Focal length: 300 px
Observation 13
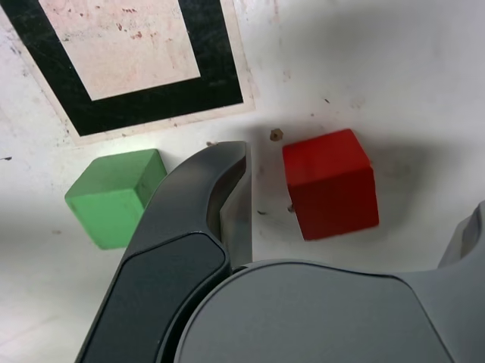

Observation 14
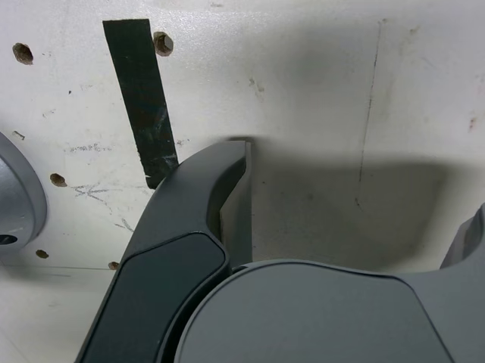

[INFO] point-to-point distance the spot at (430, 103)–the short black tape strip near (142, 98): 0.120 metres
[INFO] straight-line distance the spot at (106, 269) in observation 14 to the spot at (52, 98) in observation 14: 0.113 metres
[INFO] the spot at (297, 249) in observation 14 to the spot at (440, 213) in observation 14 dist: 0.074 metres
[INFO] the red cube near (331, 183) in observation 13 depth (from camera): 0.137 metres
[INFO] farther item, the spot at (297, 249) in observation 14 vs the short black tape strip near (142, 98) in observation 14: the spot at (297, 249) in observation 14
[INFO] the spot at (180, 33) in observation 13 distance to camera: 0.133 metres
